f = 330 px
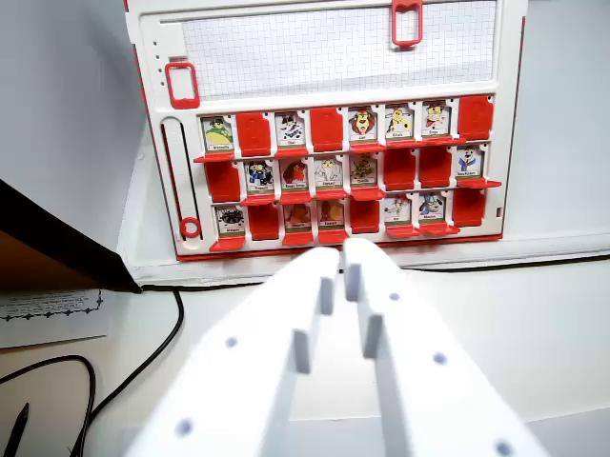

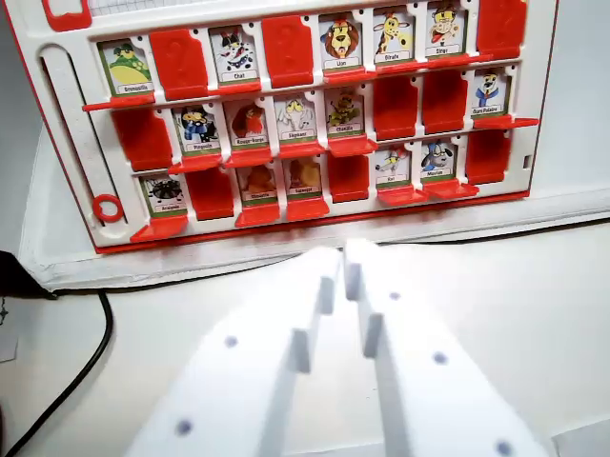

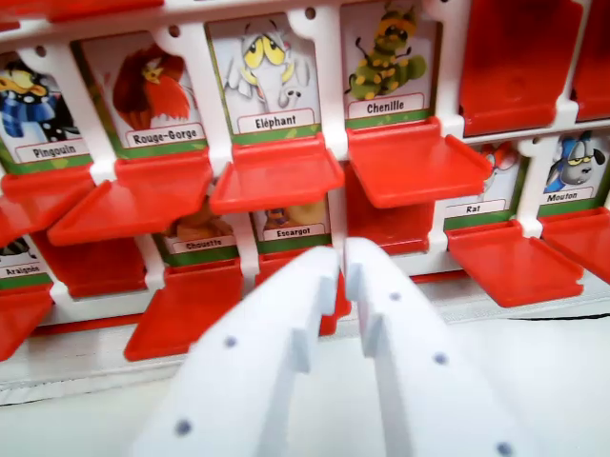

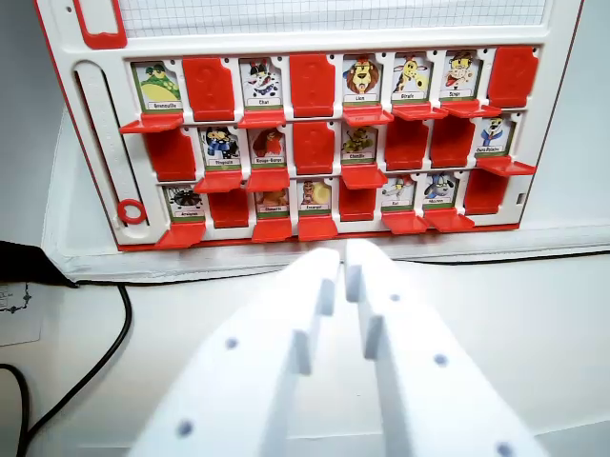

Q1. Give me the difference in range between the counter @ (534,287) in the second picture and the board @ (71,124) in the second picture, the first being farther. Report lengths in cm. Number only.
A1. 3.7

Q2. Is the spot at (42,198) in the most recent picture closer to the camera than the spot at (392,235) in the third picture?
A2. No.

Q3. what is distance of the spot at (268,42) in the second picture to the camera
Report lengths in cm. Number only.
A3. 19.2

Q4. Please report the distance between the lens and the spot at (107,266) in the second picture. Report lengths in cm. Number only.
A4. 24.0

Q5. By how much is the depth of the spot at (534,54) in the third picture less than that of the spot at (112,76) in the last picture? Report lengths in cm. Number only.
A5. 11.4

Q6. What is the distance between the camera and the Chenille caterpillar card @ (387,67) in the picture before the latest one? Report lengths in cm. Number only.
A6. 9.0

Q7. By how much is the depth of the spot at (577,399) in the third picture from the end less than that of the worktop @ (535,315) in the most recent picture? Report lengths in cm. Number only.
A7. 5.9

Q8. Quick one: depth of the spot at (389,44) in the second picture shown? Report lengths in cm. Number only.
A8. 20.3

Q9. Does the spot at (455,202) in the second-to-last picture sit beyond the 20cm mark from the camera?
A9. No.

